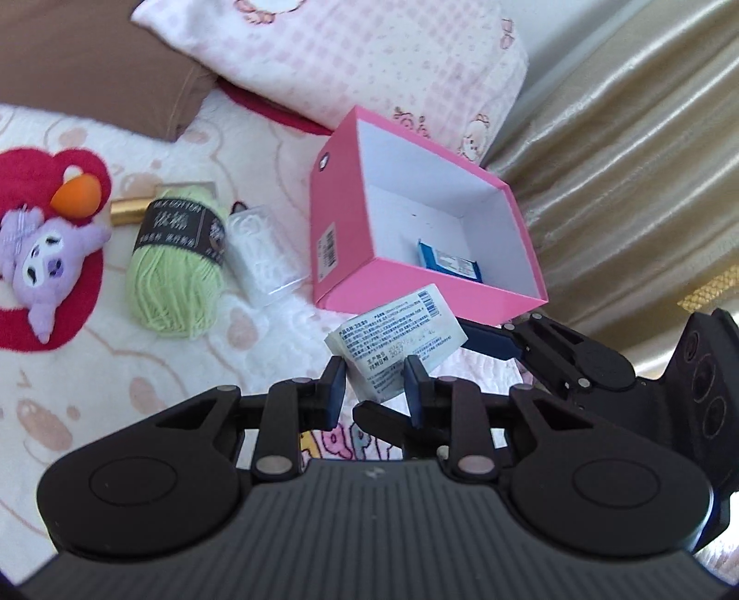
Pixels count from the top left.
Along the camera's viewing axis, the spot at (226,187) is 13.4 inches out.
The photo places the spot at (568,363) at a depth of 6.5 inches.
Along the optical axis, the spot at (248,199) is offset behind the spot at (611,398) by 8.2 inches.
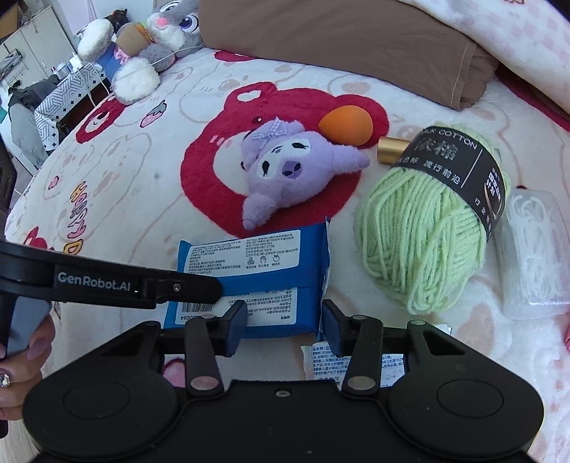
Along the camera's viewing axis, the spot at (470,173) is 4.3 inches out.
The photo places the spot at (229,361) at a depth of 6.4 inches.
Along the optical axis, the spot at (72,245) is offset behind the spot at (379,151) by 2.8 inches.
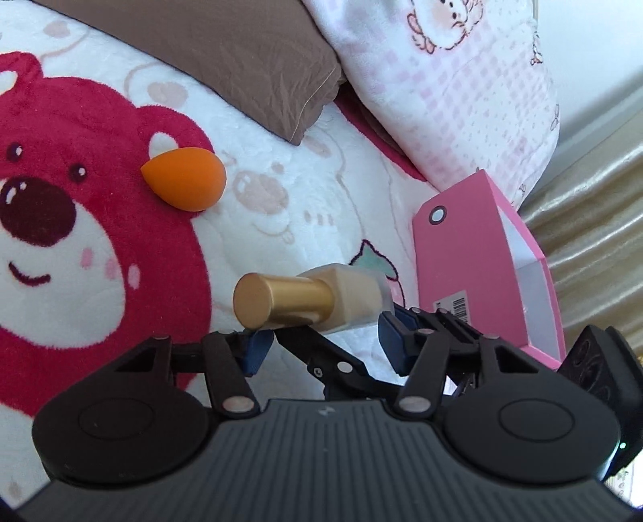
Along the camera's viewing axis, the spot at (109,97) is 6.0 inches out.
The photo places the spot at (281,116) at a depth of 9.6 inches.
Along the optical axis, the spot at (306,17) is offset behind the spot at (148,190) by 2.0 inches.
